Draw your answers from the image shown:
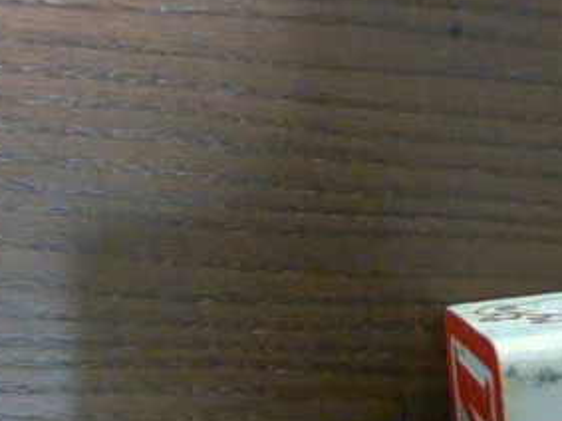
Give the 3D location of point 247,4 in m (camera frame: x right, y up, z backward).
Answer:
(-0.004, 0.029, -0.095)

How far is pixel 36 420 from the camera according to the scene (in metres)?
0.10

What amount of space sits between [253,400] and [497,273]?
0.04 meters

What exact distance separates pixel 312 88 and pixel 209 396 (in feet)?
0.15

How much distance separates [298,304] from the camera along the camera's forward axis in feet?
0.31

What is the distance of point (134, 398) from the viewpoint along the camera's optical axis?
3.78 inches

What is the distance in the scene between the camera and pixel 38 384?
9.6cm

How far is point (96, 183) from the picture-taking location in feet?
0.32

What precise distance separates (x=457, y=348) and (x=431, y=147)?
0.03 m

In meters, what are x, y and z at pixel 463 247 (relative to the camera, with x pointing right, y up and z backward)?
(0.028, -0.006, -0.094)

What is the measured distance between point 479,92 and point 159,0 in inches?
1.86

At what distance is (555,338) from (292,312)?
39mm

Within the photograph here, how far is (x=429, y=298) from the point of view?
0.310 ft

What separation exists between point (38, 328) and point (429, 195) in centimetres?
5.8

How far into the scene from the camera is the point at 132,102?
0.315 ft

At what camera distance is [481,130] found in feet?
0.31

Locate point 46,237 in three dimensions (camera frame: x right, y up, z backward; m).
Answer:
(-0.031, -0.004, -0.096)

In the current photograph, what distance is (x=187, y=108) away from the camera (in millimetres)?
96
